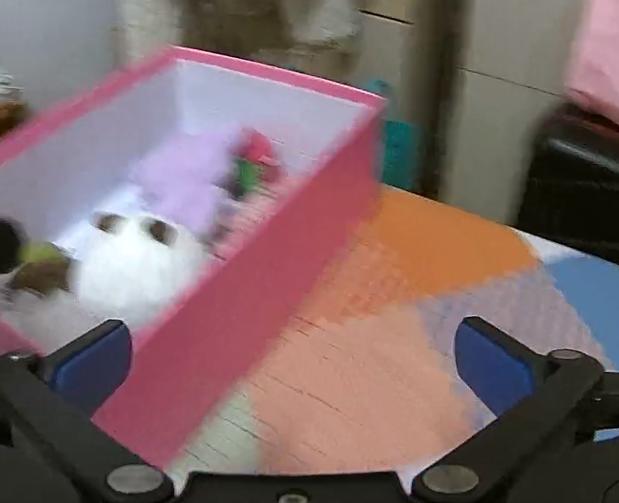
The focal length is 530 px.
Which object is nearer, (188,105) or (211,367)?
(211,367)

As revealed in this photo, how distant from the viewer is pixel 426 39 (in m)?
1.196

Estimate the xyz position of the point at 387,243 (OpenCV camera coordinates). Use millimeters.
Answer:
(60, -6, 414)

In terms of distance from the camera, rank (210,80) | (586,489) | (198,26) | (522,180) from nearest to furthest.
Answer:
(586,489) → (210,80) → (522,180) → (198,26)

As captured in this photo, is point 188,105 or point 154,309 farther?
point 188,105

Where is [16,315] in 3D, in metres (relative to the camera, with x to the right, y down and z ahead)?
(-0.185, 0.044, 0.303)

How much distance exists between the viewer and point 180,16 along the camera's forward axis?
0.914m

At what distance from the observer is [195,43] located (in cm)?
142.3

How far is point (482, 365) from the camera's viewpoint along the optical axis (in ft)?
0.398

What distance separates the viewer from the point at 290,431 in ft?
0.968

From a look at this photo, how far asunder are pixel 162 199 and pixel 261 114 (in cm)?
11.6

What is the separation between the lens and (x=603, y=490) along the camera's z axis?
0.051 meters

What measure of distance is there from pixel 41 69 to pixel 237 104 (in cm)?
115.0

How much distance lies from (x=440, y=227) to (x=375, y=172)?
7.2cm

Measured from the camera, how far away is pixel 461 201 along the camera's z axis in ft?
3.996

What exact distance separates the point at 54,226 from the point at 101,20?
122.5 cm

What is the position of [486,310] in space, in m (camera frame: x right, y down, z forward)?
(0.124, 0.043, 0.360)

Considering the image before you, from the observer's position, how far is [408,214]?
1.438 feet

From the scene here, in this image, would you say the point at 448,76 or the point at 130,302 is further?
the point at 448,76

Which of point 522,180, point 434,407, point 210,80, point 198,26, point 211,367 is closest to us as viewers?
point 211,367

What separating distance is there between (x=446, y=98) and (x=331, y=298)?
0.875 m

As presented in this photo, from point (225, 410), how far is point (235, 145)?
0.664 ft

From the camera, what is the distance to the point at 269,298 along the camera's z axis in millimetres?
311
